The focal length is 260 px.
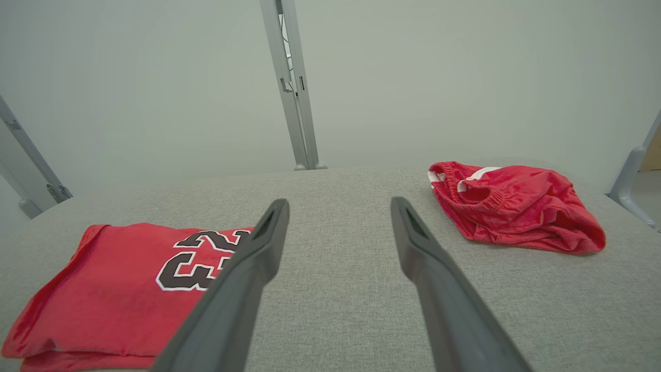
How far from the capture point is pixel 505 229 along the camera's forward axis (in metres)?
0.277

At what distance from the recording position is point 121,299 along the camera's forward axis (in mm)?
244

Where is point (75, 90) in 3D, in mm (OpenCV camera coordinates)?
(-798, -297, 764)

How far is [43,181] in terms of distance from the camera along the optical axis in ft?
3.223

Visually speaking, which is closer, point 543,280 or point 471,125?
point 543,280

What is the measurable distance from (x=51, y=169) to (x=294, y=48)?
3.505 ft

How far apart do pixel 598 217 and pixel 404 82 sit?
49.2 cm

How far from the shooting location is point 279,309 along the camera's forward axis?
0.250 meters

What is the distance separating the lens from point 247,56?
2.202 ft

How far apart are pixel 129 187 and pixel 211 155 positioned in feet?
1.031

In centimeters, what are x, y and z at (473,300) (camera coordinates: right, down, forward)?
(3.6, 2.9, 6.3)

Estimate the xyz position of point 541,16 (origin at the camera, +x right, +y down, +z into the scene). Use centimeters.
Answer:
(48.7, -38.8, 56.2)

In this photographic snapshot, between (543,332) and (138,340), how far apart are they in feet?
1.163

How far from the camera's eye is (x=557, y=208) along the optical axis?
0.256 metres

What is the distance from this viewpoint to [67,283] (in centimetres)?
25.2

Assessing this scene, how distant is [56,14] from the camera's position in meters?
0.648

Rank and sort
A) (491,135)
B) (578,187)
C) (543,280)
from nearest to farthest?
(543,280) < (578,187) < (491,135)

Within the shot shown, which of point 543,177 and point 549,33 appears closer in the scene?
point 543,177

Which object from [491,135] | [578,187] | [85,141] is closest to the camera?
[578,187]

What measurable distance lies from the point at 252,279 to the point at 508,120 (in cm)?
82.6

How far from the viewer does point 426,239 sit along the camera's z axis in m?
0.083

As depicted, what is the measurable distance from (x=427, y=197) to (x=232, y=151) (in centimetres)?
65.6

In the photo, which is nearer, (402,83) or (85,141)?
(402,83)
